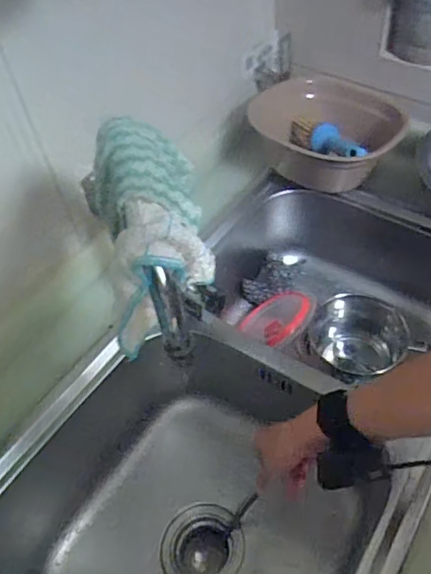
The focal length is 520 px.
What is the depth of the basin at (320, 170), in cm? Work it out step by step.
Endpoints: (247, 119), (408, 119)
Physical size ≈ 25.8 cm
Size in the image = 408 - 247 = 161 px
Distance = focal length · physical size / size in the image = 520 · 25.8 / 161 = 83.3 cm
